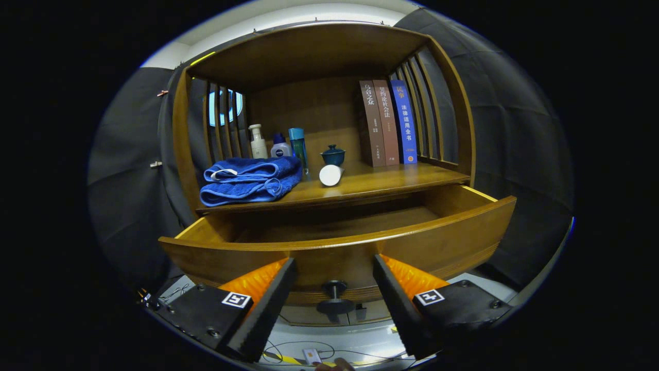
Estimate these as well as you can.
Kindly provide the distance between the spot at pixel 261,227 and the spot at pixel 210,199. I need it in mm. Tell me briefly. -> The distance is about 172 mm.
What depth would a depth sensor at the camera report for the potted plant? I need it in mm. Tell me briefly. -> This image doesn't seem to have a potted plant in it.
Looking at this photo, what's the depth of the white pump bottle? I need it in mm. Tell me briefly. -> Roughly 420 mm.
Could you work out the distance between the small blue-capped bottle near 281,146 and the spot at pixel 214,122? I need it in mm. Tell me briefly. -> I get 214 mm.
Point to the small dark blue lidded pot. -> 334,155
